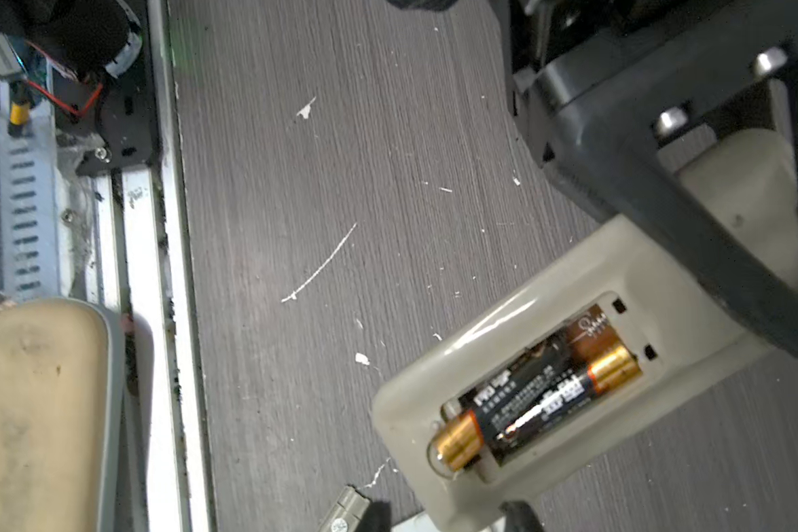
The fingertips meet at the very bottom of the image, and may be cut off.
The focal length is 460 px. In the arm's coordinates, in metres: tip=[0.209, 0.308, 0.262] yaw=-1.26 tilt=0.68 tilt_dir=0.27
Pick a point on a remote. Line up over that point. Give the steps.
Remote: pixel (591, 267)
Spot straight below the gripper: (442, 481)
Gap right in the picture ≈ 0.038 m
Gap up in the picture ≈ 0.053 m
Picture right, in the arm's axes = (cos(yaw), sin(yaw)) = (cos(-1.26), sin(-1.26)) = (0.306, -0.952)
Picture up, in the arm's axes = (-sin(yaw), cos(yaw)) = (0.952, 0.306)
Move = gap right × picture right + gap up × picture up = 0.038 × (0.306, -0.952) + 0.053 × (0.952, 0.306) = (0.062, -0.020) m
New position = tip + move = (0.209, 0.308) + (0.062, -0.020) = (0.271, 0.288) m
Length of the move = √(0.062² + (-0.020)²) = 0.065 m
Already lined up (within 0.02 m)? 0.065 ≥ 0.02, so no
